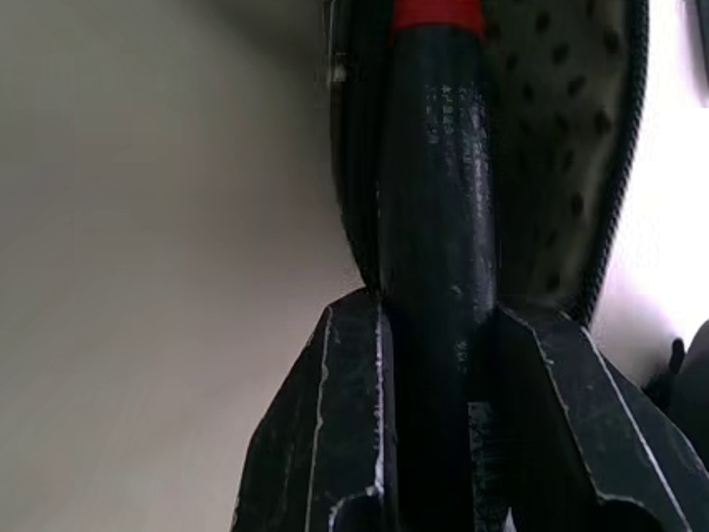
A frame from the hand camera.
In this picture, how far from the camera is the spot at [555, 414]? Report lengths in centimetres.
Approximately 6.6 cm.

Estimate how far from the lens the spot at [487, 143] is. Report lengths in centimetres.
Approximately 9.8 cm.

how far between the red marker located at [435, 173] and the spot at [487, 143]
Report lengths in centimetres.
Approximately 1.1 cm.

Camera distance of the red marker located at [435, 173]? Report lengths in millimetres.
Approximately 93 mm.

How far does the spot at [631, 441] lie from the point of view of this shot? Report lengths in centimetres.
Approximately 6.2 cm.

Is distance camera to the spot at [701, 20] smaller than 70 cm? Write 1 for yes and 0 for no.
1

